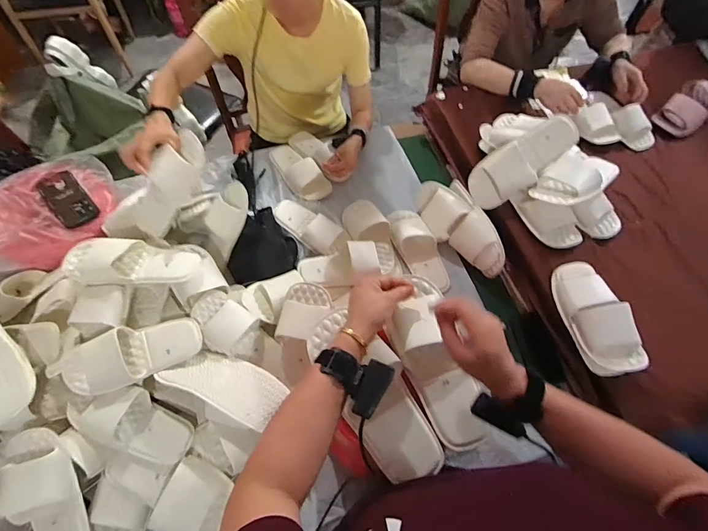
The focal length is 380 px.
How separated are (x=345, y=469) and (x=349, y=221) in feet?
1.908

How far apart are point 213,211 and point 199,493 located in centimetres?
54.6

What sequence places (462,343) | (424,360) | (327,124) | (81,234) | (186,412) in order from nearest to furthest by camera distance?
(462,343)
(424,360)
(186,412)
(81,234)
(327,124)

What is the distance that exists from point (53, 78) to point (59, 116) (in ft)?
0.388

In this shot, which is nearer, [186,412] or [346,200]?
[186,412]

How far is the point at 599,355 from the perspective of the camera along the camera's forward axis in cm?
72.9

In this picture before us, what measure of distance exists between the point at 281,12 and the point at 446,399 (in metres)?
0.970

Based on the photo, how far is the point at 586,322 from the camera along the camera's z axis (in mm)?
758

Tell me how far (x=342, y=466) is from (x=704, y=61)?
1.700 meters

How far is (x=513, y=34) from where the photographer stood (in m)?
1.208

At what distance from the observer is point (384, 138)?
116.9 cm

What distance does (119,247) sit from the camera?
735mm

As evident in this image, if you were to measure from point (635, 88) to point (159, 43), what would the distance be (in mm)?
2359

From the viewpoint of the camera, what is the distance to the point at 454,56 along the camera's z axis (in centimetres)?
144.9

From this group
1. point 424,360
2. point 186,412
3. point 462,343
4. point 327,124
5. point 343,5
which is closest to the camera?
point 462,343

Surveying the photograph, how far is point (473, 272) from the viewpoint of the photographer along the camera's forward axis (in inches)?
37.46

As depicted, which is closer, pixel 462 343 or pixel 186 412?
pixel 462 343

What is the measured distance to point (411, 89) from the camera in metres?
2.391

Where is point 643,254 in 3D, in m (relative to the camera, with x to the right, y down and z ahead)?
(0.673, -0.026, 0.891)

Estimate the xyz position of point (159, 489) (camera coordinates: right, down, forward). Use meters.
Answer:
(-0.337, 0.388, 0.663)

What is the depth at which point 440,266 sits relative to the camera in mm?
959

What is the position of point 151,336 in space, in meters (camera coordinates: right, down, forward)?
(-0.379, 0.133, 0.719)

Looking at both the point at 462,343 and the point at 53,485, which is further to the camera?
the point at 53,485
